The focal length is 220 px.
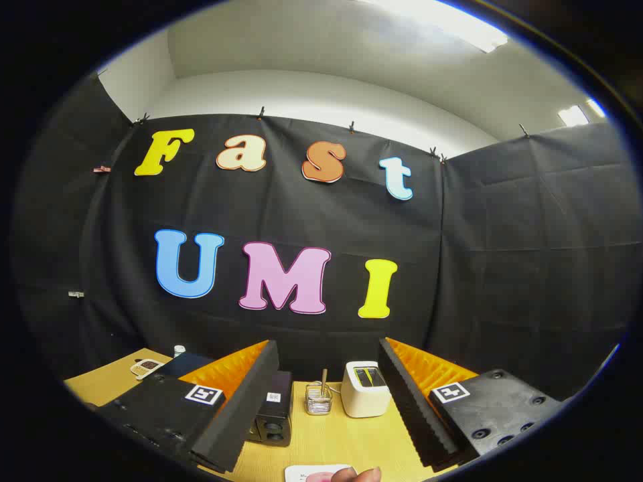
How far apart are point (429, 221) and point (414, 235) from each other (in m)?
0.134

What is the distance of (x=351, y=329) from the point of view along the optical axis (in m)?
0.871

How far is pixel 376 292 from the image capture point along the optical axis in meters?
0.921

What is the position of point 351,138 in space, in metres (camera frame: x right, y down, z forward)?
(0.153, -0.634, 1.051)

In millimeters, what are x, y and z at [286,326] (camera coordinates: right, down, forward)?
(-148, 400, 831)

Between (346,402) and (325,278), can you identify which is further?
(325,278)

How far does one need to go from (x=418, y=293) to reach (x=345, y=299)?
1.213 feet

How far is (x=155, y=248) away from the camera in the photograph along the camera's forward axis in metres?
0.788

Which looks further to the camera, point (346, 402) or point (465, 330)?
point (465, 330)

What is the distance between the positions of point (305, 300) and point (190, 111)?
1.634 metres

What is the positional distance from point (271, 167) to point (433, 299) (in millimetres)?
1072

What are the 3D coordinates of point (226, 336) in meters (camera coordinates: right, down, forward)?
(-0.405, 0.454, 0.781)

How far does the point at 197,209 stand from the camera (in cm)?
85.3

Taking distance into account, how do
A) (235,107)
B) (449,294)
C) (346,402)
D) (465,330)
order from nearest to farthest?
(346,402) → (465,330) → (449,294) → (235,107)

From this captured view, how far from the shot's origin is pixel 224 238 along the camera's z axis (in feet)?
2.801

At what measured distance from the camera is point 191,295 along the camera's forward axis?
2.583ft

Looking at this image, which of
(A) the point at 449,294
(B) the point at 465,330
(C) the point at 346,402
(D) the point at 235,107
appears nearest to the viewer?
(C) the point at 346,402

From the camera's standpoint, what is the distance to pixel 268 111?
1.077m

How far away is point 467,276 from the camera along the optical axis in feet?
2.747

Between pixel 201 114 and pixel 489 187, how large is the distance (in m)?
1.608

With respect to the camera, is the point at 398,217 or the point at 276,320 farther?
the point at 398,217

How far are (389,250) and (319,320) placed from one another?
1.564 feet

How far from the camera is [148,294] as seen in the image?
74.4 cm
